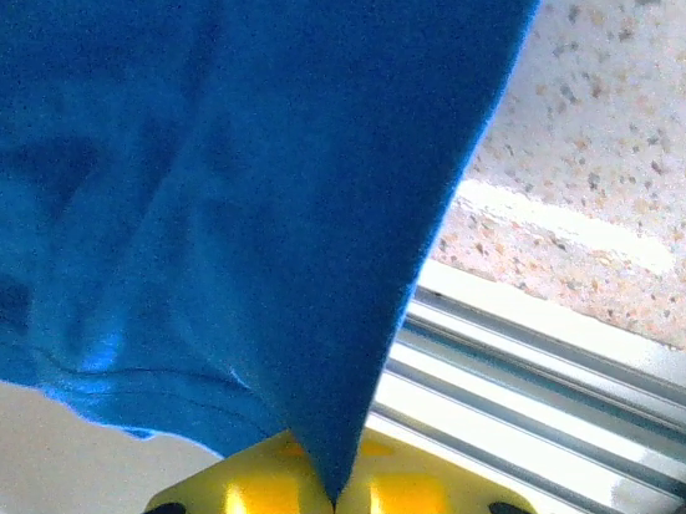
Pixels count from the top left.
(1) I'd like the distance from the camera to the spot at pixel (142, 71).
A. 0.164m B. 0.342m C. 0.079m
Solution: A
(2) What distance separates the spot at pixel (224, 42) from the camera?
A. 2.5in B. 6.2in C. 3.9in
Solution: B
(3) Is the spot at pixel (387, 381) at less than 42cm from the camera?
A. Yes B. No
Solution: A
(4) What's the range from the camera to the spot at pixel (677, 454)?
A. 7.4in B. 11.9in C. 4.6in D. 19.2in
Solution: A
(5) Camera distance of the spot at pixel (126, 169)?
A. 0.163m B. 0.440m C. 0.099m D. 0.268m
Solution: A
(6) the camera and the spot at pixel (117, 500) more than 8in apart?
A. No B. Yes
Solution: B
